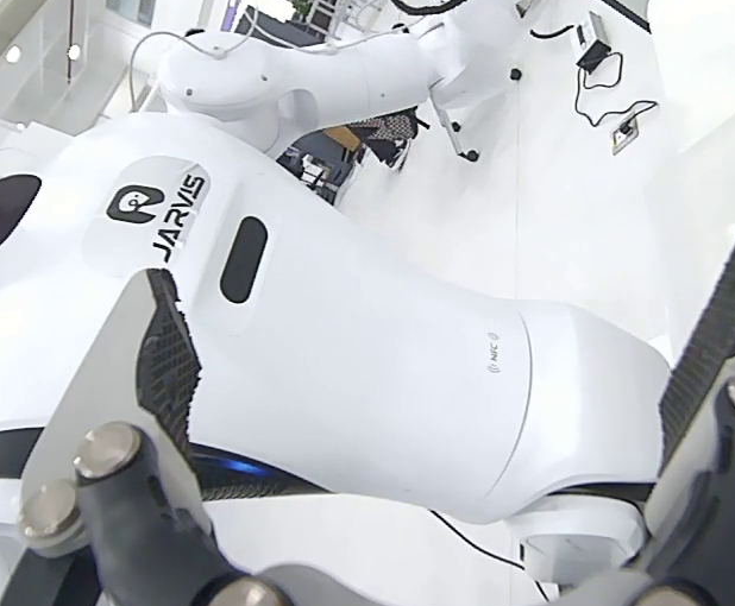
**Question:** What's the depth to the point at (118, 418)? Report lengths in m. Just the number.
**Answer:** 0.09

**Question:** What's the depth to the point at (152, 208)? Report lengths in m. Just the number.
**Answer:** 0.40

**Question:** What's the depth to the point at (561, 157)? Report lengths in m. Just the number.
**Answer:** 2.18

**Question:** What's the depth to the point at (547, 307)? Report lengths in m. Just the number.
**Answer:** 0.55

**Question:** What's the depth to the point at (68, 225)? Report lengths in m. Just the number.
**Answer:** 0.40

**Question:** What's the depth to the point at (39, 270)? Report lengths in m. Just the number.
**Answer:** 0.40

